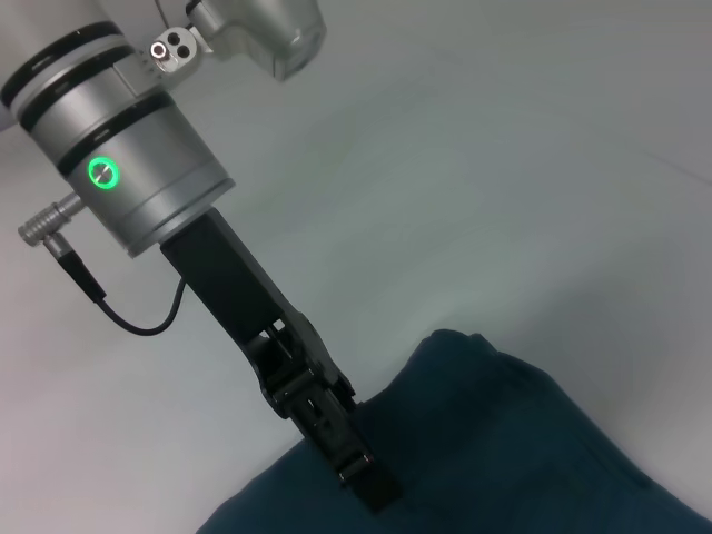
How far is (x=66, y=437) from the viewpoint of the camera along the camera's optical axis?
43.9 centimetres

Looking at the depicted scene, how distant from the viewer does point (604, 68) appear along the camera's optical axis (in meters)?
0.578

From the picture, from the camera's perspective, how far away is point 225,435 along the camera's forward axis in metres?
0.415

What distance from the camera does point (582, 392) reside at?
383 mm

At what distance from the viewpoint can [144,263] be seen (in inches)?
21.23

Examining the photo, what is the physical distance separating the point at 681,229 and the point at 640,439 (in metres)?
0.158

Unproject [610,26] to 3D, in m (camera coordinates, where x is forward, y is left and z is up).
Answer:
(0.618, -0.224, 0.220)

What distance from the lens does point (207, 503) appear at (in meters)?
0.387

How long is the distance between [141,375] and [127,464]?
0.215 feet

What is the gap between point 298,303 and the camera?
473mm

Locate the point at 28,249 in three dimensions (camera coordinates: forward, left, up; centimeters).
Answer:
(58.1, 28.6, 1.6)

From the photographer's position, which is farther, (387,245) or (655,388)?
(387,245)

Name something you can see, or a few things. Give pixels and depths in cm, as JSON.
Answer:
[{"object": "shirt", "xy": [523, 445], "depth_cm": 35.6}]

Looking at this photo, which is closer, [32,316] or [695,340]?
[695,340]

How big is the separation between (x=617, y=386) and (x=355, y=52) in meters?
0.448

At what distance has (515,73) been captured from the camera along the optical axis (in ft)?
1.980

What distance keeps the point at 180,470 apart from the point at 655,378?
0.916ft
